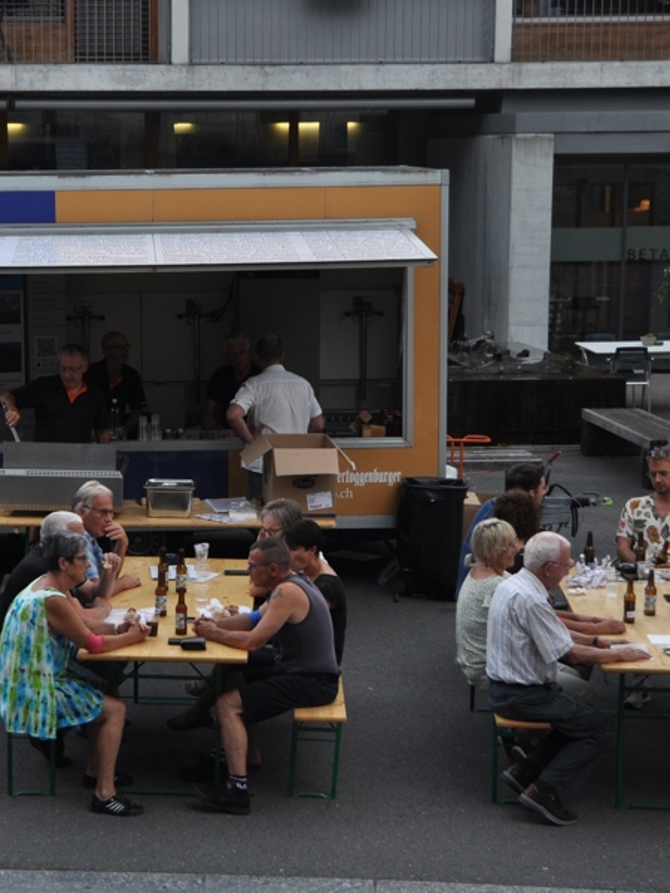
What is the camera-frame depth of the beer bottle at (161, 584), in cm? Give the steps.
Edge pixels: (161, 555), (161, 619)
True size across the view ≈ 34.3 cm
Apparent size = 619 − 555 = 64 px
Focal length ≈ 1610 px
Distance from the camera = focal length × true size ÷ apparent size = 1610 × 34.3 ÷ 64 = 862.9 cm
